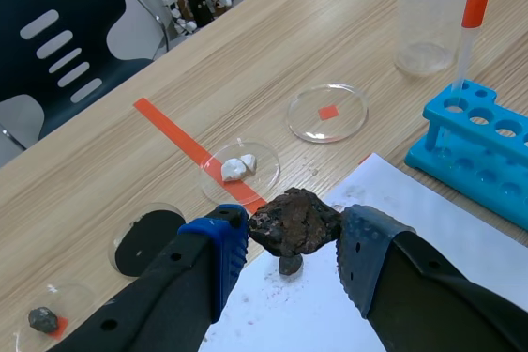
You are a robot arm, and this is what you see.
> Can I get the width of the small dark stone near (43,319) (inches)? Number only.
1.1
> Report the depth value at the small dark stone near (43,319). (Unit: inches) Number only.
13.9
